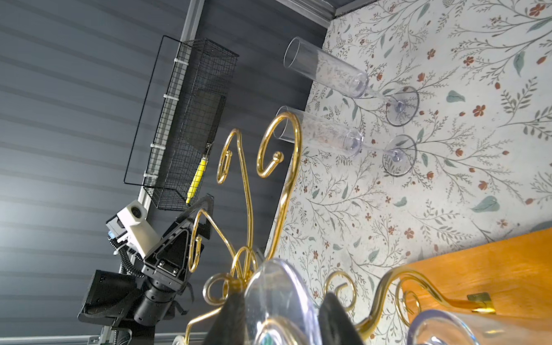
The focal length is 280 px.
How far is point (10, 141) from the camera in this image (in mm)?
632

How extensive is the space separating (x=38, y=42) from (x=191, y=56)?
0.321 meters

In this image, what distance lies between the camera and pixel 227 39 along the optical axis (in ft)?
2.472

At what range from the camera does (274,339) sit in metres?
0.106

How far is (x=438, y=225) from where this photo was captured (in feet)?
1.352

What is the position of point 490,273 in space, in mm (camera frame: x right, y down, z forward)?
(250, 109, 328)

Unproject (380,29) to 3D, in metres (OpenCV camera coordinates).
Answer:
(0.234, -0.301, 0.596)

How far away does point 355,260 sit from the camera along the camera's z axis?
0.547 metres

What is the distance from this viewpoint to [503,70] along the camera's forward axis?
363 millimetres

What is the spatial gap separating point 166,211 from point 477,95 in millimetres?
751

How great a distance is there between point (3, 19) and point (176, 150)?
0.431 metres

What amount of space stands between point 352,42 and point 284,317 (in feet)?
2.322

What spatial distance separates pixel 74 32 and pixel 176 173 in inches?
15.10

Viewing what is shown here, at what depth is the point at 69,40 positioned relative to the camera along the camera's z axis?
62.6cm

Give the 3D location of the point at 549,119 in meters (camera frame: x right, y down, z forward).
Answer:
(0.319, -0.058, 0.313)

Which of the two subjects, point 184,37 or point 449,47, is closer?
point 449,47

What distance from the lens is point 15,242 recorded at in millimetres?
683

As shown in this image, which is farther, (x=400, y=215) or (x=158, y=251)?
(x=400, y=215)

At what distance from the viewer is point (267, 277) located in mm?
118

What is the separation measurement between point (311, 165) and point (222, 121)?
0.280 meters

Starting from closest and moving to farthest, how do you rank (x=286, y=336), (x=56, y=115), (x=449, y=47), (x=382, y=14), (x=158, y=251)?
(x=286, y=336) < (x=158, y=251) < (x=449, y=47) < (x=382, y=14) < (x=56, y=115)

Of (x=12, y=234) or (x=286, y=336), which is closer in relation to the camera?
(x=286, y=336)

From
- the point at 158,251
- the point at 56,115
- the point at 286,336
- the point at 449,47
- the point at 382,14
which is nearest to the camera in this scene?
the point at 286,336
